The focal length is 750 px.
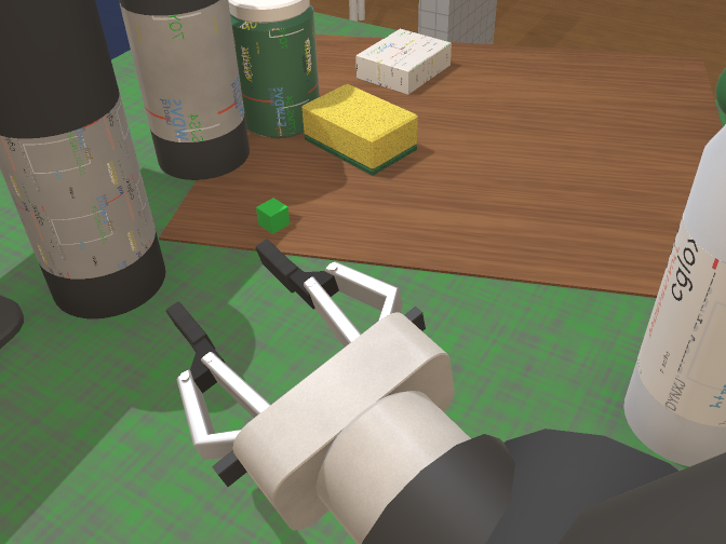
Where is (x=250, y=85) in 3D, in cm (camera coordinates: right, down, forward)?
(-10.6, -17.5, 70.3)

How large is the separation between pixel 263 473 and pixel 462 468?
3.36 inches

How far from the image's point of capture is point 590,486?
270 mm

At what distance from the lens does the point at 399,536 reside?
0.280 meters

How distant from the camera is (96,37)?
45.4 centimetres

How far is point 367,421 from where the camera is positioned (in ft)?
1.024

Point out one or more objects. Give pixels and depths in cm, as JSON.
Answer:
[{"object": "box", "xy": [403, 60], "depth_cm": 79.9}, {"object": "sponge", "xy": [360, 128], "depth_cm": 67.5}, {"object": "block", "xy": [272, 215], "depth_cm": 61.4}]

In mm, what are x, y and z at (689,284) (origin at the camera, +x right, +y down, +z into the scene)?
(166, 6, 384)

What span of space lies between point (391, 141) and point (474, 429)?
30.3cm

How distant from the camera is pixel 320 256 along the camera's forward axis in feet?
1.974

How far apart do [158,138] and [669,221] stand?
447mm

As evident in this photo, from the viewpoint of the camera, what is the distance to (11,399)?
1.642 ft

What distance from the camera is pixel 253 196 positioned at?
66.6 cm

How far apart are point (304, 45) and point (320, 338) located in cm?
29.6

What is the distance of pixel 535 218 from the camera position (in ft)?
2.072
